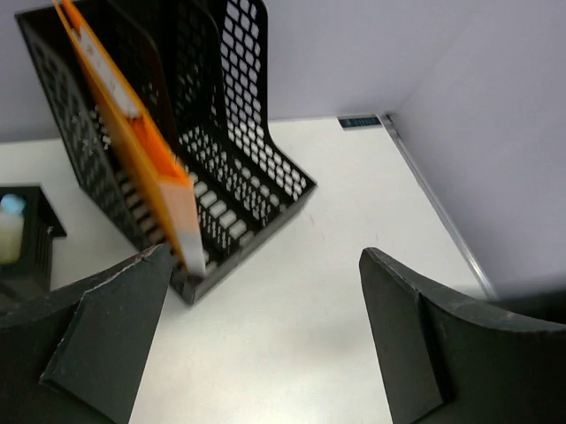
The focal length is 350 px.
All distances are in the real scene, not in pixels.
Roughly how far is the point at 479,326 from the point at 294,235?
0.53m

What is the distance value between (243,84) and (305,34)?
139 millimetres

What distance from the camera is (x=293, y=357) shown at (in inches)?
19.39

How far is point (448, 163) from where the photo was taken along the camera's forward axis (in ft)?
2.42

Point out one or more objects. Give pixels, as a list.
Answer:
- black mesh file rack (234, 79)

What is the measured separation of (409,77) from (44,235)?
0.73 metres

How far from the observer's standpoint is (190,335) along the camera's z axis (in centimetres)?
47.1

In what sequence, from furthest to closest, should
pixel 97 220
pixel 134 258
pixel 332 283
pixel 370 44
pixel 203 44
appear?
pixel 370 44
pixel 332 283
pixel 97 220
pixel 203 44
pixel 134 258

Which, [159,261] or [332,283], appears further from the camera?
[332,283]

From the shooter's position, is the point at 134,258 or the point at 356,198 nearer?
the point at 134,258

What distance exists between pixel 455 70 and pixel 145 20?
0.59 m

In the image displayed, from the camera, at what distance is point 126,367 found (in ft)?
0.35

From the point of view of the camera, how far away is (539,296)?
0.844ft

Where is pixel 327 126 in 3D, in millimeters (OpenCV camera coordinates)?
(110, -191, 746)

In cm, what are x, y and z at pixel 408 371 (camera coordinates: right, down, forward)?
(3.7, 4.3, 9.6)

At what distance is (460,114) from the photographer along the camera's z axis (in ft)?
2.28

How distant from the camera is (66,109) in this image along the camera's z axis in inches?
14.07

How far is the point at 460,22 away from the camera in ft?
2.14
